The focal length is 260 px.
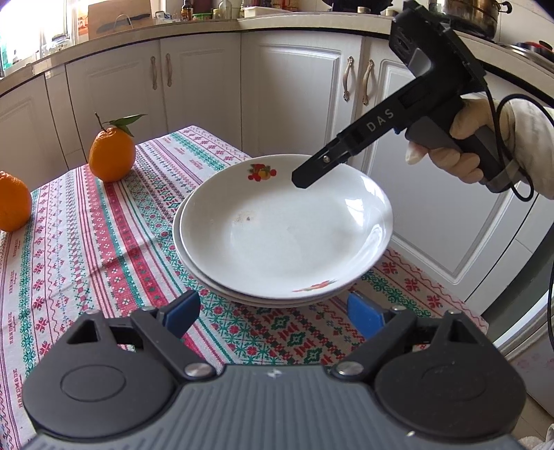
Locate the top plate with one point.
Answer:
(287, 228)

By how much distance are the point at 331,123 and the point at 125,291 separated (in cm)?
79.7

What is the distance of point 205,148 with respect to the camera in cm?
42.1

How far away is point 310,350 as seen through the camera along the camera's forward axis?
17.3 centimetres

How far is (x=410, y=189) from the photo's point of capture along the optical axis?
27.05 inches

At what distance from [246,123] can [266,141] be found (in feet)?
0.540

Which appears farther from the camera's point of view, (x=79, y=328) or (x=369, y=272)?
(x=369, y=272)

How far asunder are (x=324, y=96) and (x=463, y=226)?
59.5 centimetres

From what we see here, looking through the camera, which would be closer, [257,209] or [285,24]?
[257,209]

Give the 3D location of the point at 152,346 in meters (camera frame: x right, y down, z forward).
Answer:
(-0.040, 0.037, 0.071)

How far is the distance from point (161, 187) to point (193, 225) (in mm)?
164

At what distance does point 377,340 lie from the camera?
72mm

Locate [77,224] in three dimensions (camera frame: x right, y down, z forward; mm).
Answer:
(-252, -11, 259)

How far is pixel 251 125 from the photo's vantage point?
1.166 m

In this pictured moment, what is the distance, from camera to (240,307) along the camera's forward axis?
0.653 ft

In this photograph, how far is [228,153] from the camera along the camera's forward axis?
1.326 feet

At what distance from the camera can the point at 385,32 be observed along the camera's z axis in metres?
0.459

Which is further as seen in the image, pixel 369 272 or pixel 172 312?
pixel 369 272
